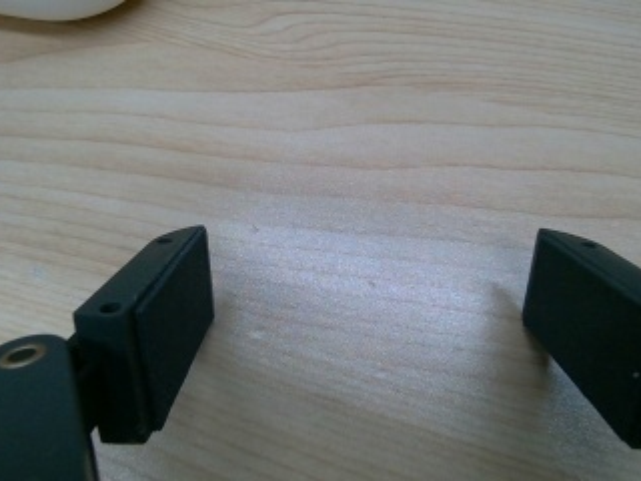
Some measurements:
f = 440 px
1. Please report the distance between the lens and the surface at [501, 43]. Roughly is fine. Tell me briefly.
I'd estimate 6 inches.
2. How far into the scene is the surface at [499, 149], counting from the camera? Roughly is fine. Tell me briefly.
It's about 5 inches away.
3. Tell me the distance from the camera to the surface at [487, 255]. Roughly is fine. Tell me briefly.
About 4 inches.
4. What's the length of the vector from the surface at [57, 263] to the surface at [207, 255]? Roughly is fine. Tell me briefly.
Estimated: 2 inches.
